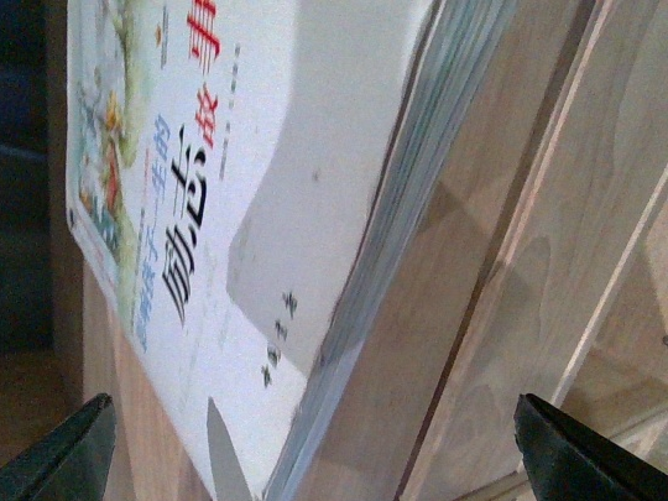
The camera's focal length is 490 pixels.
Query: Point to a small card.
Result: Not in frame.
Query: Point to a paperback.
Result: <236, 186>
